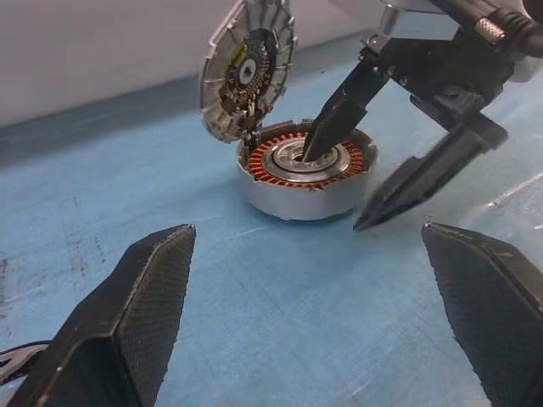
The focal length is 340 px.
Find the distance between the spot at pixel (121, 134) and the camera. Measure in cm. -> around 38 cm
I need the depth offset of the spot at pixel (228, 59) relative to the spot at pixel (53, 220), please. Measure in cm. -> around -6 cm
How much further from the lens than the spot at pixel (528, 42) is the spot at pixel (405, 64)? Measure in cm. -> around 6 cm
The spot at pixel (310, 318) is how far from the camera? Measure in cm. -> around 16 cm
